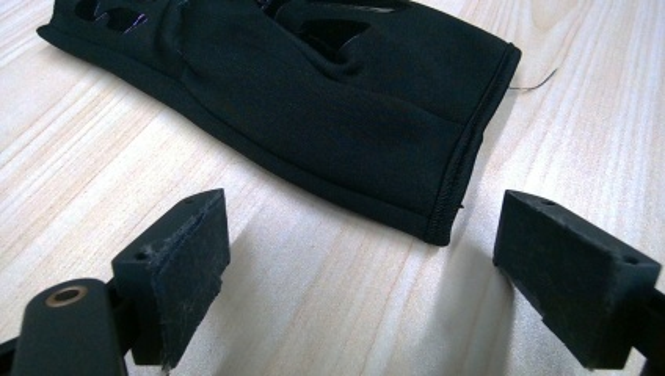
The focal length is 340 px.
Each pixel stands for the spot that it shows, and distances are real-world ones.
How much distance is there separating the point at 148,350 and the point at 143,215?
0.06 metres

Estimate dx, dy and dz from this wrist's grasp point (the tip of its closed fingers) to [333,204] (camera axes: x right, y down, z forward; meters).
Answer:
(-0.009, -0.002, 0.002)

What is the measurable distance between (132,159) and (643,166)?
0.606 feet

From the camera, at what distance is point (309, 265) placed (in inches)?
4.16

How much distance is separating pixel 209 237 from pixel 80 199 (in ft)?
0.22

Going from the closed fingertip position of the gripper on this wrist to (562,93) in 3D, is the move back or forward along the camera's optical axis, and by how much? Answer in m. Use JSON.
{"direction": "forward", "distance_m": 0.024}

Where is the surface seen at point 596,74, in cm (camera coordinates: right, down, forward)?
(11.1, -4.8, 14.2)

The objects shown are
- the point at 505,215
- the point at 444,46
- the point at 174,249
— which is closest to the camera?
the point at 174,249

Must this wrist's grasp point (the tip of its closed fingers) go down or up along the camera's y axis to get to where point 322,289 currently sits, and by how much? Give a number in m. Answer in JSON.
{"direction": "down", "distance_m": 0.023}

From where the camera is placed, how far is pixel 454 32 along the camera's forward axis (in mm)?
136

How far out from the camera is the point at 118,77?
0.461ft

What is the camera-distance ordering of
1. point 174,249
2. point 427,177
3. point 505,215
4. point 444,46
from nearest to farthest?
point 174,249 < point 505,215 < point 427,177 < point 444,46

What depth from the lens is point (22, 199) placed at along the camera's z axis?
0.12 meters

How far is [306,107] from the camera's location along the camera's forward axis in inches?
4.65

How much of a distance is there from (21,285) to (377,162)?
4.55 inches

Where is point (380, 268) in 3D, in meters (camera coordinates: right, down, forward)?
(0.015, 0.025, 0.105)

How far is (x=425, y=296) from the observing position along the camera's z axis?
0.333 feet

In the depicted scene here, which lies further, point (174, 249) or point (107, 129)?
point (107, 129)

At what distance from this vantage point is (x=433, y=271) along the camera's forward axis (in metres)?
0.10

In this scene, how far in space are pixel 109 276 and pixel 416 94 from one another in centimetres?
11.7

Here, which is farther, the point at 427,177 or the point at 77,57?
the point at 77,57

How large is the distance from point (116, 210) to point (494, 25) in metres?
0.17

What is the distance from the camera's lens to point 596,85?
140mm

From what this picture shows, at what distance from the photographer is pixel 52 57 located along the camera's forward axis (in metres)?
0.14

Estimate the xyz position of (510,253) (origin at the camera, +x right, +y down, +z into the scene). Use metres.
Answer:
(0.045, 0.016, 0.086)

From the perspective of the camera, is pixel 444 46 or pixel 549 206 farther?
pixel 444 46

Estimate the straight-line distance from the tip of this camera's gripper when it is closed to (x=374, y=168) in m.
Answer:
0.01
